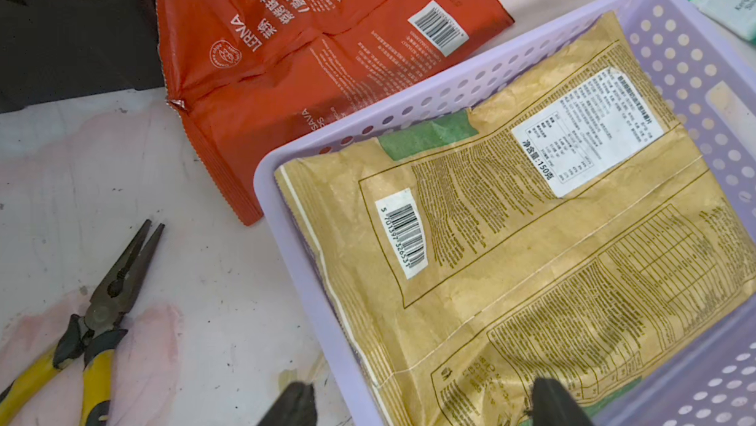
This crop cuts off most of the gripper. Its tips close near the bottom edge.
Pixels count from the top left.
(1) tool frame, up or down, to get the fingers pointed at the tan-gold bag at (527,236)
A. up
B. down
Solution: B. down
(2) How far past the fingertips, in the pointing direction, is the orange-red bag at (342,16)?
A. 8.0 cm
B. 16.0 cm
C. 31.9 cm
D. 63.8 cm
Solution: C. 31.9 cm
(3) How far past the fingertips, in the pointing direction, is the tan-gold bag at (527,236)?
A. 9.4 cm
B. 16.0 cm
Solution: B. 16.0 cm
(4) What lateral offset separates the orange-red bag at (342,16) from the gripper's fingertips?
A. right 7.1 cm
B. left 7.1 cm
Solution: B. left 7.1 cm
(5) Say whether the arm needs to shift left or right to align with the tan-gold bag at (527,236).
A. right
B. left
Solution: A. right
